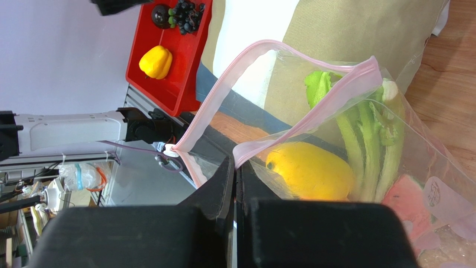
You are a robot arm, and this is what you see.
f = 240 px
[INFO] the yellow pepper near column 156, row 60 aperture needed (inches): 2.9
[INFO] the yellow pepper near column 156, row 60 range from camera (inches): 26.1
